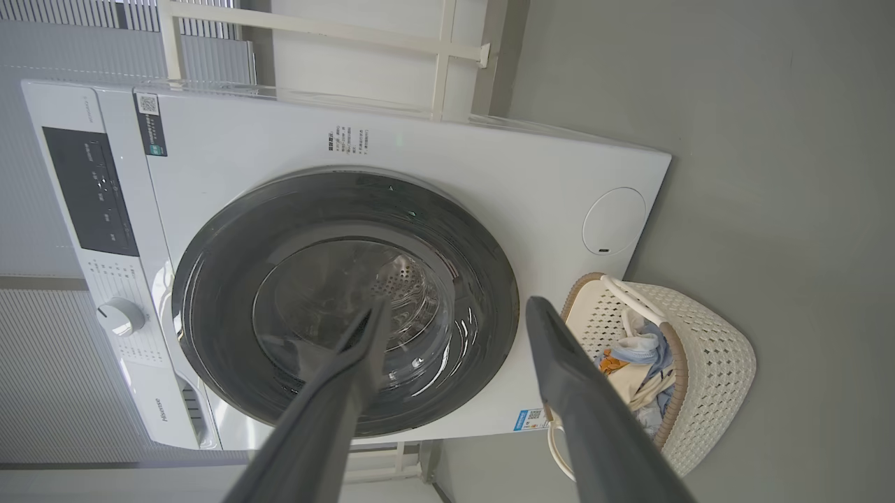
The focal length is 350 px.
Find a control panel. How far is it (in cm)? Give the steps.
Pixel: (87, 188)
Edges: (73, 129), (111, 253)
Size in the image = sqrt((111 - 73)^2 + (253 - 129)^2) = 130 px
Real size: about 14.8 cm
Distance = focal length * real size / size in the image = 350 * 14.8 / 130 = 39.8 cm
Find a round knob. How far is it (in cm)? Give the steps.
Pixel: (121, 316)
Edges: (110, 299), (131, 333)
Size in the image = sqrt((131 - 110)^2 + (333 - 299)^2) = 40 px
Real size: about 5.3 cm
Distance = focal length * real size / size in the image = 350 * 5.3 / 40 = 46.4 cm
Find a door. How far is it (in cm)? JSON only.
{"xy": [343, 300], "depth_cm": 53.2}
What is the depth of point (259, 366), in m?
0.507
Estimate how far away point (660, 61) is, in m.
0.519
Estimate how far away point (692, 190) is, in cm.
46.1
